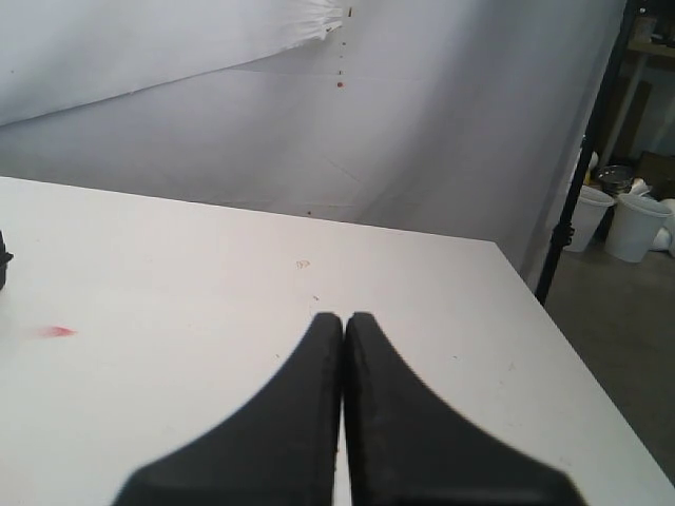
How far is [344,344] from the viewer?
0.10 metres

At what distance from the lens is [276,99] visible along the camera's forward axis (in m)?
0.92

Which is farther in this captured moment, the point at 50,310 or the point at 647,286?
the point at 647,286

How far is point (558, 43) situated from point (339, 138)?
41.5 cm

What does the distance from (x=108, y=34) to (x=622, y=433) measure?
0.87m

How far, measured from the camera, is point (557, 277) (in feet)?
7.19

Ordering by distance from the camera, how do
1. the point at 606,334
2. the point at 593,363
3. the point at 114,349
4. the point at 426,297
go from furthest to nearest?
1. the point at 606,334
2. the point at 593,363
3. the point at 426,297
4. the point at 114,349

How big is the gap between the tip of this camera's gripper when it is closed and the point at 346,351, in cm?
2.4

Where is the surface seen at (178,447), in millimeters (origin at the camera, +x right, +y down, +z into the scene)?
(-103, 141, 343)

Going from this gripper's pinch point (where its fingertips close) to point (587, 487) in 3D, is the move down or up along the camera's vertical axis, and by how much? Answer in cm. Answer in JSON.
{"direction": "down", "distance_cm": 14.7}

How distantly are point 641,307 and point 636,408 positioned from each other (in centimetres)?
71.0

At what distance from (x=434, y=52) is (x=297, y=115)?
26.0 cm

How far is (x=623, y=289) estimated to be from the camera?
7.174 feet

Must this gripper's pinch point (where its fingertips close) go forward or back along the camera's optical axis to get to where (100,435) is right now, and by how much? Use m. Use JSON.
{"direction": "forward", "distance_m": 0.221}

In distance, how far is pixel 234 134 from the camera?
0.94 m

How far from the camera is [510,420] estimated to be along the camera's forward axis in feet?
1.38

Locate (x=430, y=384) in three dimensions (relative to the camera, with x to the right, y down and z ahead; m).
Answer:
(0.080, 0.129, 0.443)

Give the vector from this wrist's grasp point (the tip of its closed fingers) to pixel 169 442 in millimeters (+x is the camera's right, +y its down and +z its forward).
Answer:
(-112, 105, 226)

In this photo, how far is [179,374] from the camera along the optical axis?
1.320 ft

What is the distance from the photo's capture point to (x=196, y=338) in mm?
444

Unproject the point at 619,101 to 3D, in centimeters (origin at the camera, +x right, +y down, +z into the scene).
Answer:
(164.7, -76.1, 305.3)

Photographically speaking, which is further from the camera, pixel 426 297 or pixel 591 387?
pixel 426 297

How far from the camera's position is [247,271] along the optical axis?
55.8 cm

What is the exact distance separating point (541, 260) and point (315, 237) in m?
0.63

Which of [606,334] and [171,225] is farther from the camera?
[606,334]

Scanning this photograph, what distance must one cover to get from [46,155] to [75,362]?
65.5 cm

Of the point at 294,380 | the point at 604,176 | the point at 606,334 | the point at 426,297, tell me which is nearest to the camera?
the point at 294,380
